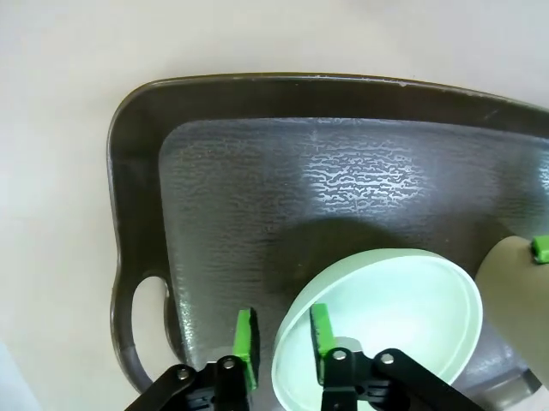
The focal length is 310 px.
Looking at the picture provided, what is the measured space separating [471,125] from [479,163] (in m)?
0.026

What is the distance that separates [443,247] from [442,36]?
0.134 m

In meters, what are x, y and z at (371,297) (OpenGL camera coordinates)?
(0.056, -0.049, -0.166)

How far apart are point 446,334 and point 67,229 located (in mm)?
241

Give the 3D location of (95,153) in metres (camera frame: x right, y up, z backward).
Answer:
(-0.102, 0.033, -0.158)

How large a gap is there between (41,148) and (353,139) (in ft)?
0.617

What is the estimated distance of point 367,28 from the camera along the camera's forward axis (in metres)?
0.148

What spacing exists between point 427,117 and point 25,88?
9.76 inches

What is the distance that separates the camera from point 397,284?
0.162m

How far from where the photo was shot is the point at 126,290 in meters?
0.149

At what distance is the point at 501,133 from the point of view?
162 millimetres

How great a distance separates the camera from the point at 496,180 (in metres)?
0.170

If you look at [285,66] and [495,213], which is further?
[495,213]

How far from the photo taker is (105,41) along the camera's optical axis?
0.465ft

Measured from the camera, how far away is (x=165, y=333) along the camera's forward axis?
183 mm

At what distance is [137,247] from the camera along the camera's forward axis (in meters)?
0.153

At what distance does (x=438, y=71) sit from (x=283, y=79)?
10.3 centimetres

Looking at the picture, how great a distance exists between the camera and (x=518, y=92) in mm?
160

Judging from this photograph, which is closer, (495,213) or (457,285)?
(457,285)

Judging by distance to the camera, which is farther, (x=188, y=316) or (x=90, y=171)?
(x=188, y=316)

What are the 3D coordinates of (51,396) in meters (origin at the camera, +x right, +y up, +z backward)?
(-0.214, -0.179, -0.205)
